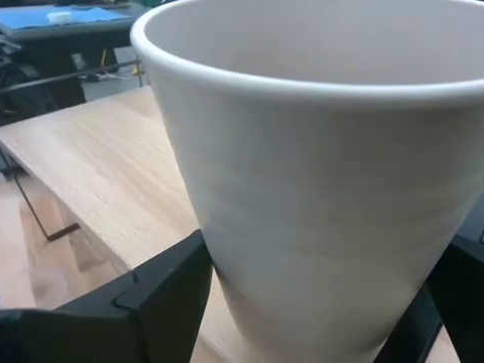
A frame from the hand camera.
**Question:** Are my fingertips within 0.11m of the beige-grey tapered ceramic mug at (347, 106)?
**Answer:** Yes

